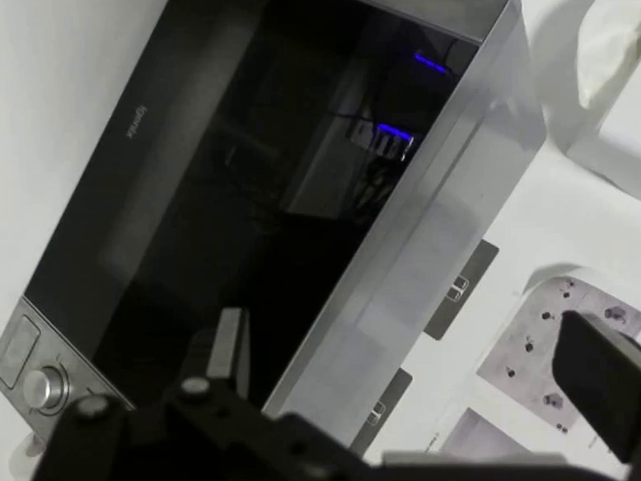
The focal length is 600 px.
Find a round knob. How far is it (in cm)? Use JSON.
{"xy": [45, 384], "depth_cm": 44.9}
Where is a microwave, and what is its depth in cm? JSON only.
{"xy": [324, 134], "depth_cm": 38.5}
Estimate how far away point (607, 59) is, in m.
0.615
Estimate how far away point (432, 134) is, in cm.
35.2
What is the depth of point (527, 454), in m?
0.706
